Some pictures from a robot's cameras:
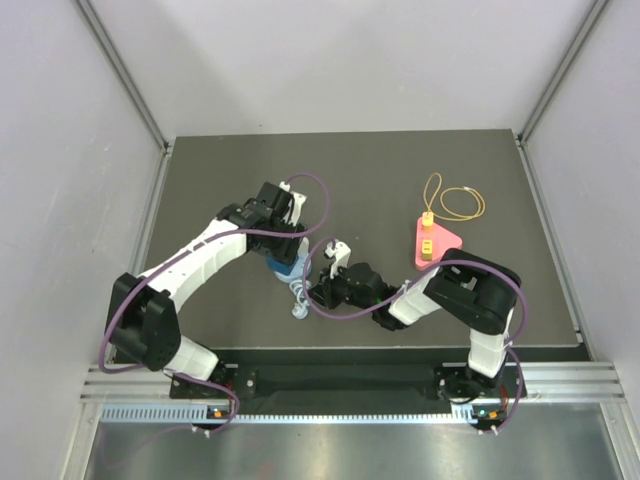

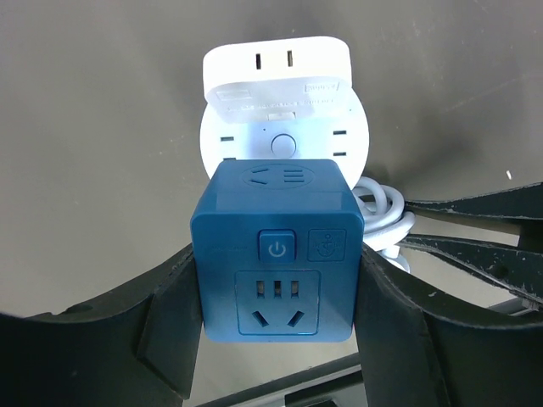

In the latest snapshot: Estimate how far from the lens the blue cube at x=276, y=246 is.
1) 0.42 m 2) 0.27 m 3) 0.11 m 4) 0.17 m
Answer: 3)
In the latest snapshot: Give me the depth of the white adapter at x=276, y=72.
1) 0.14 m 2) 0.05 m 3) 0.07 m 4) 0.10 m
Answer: 1)
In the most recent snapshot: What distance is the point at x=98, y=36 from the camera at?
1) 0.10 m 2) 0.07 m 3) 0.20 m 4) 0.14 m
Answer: 3)
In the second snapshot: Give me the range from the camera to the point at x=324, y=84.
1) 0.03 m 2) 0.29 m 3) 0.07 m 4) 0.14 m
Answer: 4)
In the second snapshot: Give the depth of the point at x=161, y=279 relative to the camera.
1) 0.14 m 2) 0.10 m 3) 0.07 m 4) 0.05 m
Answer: 2)
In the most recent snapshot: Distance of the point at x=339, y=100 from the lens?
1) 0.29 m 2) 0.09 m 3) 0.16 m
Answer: 3)
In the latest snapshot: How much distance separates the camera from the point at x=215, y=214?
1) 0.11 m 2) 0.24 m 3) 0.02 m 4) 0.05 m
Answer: 1)
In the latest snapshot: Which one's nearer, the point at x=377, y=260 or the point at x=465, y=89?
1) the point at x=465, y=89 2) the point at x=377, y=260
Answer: 2)
